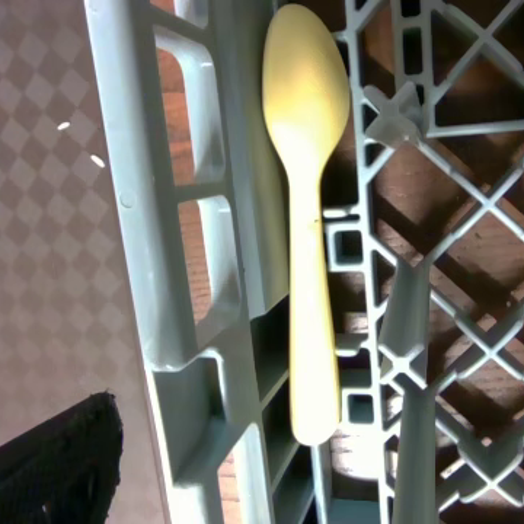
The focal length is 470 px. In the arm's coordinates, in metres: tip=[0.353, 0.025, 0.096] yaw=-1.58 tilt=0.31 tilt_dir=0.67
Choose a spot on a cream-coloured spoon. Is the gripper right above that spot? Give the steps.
Cream-coloured spoon: at (306, 92)
Spot straight below the gripper: (373, 309)
Offset right in the image ≈ -0.021 m
Offset up in the image ≈ 0.077 m
Image right, in the arm's axes = (cos(yaw), sin(yaw)) = (cos(-1.58), sin(-1.58)) = (-0.009, -1.000)
Image up, in the arm's axes = (-sin(yaw), cos(yaw)) = (1.000, -0.009)
Move = offset right × image right + offset up × image up = -0.021 × (-0.009, -1.000) + 0.077 × (1.000, -0.009) = (0.077, 0.020) m
Goal = tip + move = (0.353, 0.025) + (0.077, 0.020) = (0.430, 0.045) m
Distance to move = √(0.077² + 0.020²) = 0.080 m
Lined up (within 0.02 m)? 0.080 ≥ 0.02, so no
